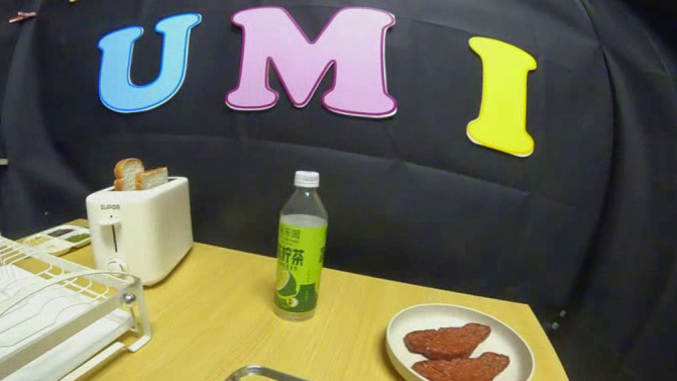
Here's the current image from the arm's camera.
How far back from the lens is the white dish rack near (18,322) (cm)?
23.8
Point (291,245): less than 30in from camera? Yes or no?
yes
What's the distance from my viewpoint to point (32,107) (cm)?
68.9
